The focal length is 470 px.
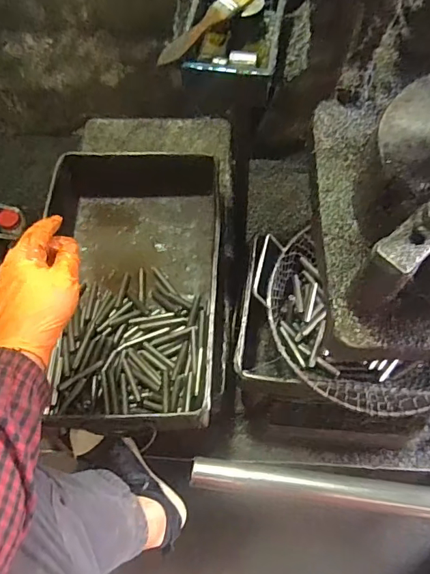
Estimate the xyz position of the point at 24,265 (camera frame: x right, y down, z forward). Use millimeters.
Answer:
(-188, -21, 459)

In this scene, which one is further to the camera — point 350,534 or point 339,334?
point 350,534

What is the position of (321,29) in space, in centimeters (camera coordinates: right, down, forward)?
(27.5, -66.4, 120.6)

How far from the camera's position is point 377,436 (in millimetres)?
799

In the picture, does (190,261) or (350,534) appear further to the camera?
(350,534)

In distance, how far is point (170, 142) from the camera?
95.8 cm

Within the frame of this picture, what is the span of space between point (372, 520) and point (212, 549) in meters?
0.412

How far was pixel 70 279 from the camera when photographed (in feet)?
1.540

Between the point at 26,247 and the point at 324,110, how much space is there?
34.6 centimetres

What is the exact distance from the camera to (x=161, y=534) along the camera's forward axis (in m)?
0.757

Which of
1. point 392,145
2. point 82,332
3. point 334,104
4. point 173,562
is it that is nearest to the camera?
point 392,145

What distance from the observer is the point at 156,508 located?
744 mm

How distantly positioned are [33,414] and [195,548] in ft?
2.942

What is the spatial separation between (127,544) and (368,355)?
442 millimetres

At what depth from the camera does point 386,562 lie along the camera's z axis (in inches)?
45.17

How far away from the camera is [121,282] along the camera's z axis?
82.4cm

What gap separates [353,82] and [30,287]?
38.8 centimetres

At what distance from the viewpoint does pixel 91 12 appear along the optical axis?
127.7cm

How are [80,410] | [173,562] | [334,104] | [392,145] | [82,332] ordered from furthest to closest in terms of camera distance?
[173,562] > [82,332] > [80,410] > [334,104] > [392,145]

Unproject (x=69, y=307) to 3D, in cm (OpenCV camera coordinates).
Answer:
(-14.4, 2.0, 46.3)

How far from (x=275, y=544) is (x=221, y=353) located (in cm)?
68.9

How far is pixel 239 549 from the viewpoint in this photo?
1.150m

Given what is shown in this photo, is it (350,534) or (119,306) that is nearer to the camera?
(119,306)
